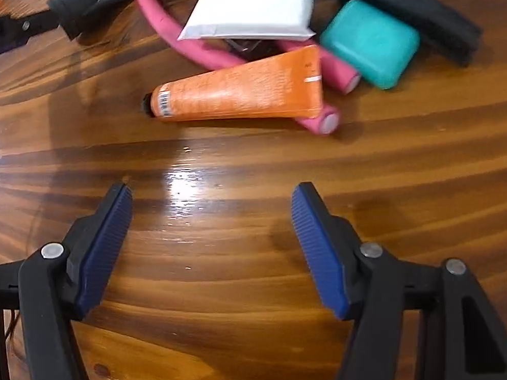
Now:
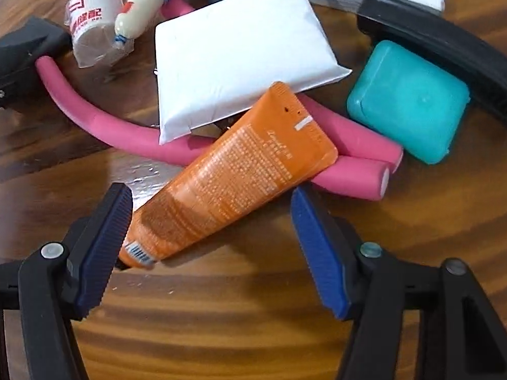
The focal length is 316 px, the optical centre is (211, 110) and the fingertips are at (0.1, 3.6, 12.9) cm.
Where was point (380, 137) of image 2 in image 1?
[340, 61]
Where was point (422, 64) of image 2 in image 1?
[380, 14]
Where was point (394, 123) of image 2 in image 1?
[352, 53]
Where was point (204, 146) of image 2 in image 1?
[220, 62]
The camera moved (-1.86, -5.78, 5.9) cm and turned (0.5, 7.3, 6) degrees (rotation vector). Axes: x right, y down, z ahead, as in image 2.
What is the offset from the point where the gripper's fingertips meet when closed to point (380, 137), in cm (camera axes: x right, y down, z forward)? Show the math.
Same point in image 1: (340, 61)
Lens distortion: too large to triangulate
Depth ≈ 11.1 cm
Right of the camera ≈ 6.7 cm
Down from the camera ≈ 1.0 cm
From the fingertips = (right, down, depth) - fingertips = (6.7, 1.0, 11.1) - (0.1, 3.6, 12.9) = (6.6, -2.6, -1.8) cm
Would the fingertips close on that exact spot? no
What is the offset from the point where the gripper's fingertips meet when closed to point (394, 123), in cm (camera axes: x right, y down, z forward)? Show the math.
Same point in image 1: (352, 53)
Lens distortion: too large to triangulate
Depth ≈ 11.0 cm
Right of the camera ≈ 7.2 cm
Down from the camera ≈ 0.5 cm
From the fingertips = (right, down, depth) - fingertips = (7.2, 0.5, 11.0) - (0.1, 3.6, 12.9) = (7.1, -3.1, -1.9) cm
Would the fingertips close on that exact spot? no
